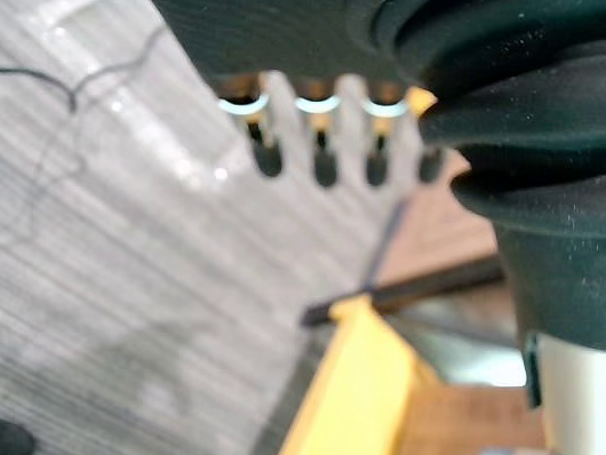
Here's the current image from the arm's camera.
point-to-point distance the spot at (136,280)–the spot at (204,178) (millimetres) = 231
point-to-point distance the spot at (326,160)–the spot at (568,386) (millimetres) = 117
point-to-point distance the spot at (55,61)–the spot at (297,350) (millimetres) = 651
